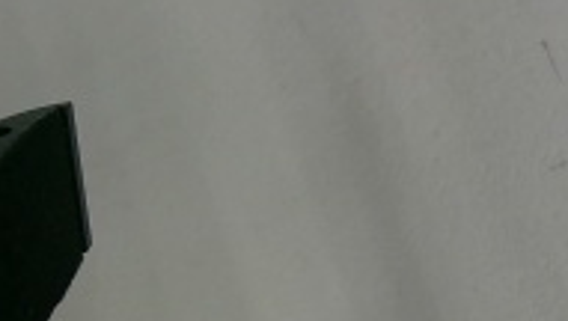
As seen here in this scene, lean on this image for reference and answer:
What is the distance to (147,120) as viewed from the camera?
0.792 ft

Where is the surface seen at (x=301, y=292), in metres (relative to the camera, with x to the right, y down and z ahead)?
(0.007, 0.047, 0.238)

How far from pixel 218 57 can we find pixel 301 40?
0.03m

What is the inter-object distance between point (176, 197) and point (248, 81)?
0.05 metres

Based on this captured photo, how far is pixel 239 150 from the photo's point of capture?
23.9 centimetres

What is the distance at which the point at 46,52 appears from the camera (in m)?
0.24

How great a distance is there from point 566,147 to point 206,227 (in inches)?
5.27

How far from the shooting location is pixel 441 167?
0.767 feet

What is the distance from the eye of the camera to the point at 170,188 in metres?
0.24

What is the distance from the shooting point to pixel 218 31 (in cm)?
23.9

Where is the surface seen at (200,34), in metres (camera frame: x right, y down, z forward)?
(-0.031, -0.048, 0.240)

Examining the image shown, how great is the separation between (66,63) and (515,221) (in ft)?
0.57

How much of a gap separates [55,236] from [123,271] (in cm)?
15.2

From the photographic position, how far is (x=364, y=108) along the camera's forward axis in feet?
0.77

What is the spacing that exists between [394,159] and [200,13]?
0.295 ft

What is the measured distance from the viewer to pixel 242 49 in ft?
0.78

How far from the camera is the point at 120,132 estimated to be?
24.2 cm

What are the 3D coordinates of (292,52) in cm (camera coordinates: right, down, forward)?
(0.3, -4.1, 23.7)
